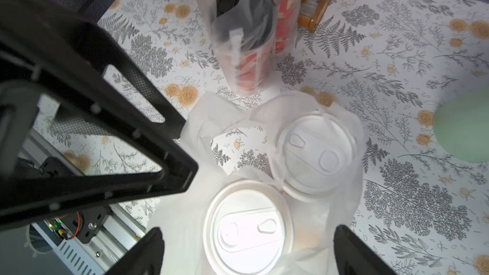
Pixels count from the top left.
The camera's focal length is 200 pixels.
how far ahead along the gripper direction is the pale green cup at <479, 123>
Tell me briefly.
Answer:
19.1 cm or so.
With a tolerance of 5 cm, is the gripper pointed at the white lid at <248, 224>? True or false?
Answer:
false
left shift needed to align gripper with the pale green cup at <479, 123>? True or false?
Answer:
false
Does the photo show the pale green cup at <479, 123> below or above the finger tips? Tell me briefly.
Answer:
The pale green cup at <479, 123> appears above the finger tips in the photo.
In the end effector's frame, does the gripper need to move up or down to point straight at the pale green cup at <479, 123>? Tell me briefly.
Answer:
It's down in the gripper's frame.
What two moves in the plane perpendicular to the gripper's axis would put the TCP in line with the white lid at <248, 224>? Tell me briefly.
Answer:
You'd move 0.1 cm right and 7.5 cm down.
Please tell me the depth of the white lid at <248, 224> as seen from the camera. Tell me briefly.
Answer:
Close to 18.8 cm.
